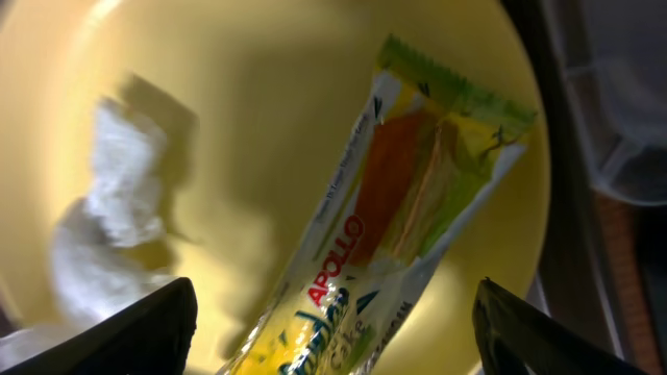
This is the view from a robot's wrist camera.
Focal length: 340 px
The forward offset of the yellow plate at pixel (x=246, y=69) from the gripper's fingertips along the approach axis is 2.5 in.
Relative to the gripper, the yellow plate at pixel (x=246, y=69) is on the left.
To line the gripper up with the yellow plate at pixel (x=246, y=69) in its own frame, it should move 1.3 in to the left and 2.3 in up.
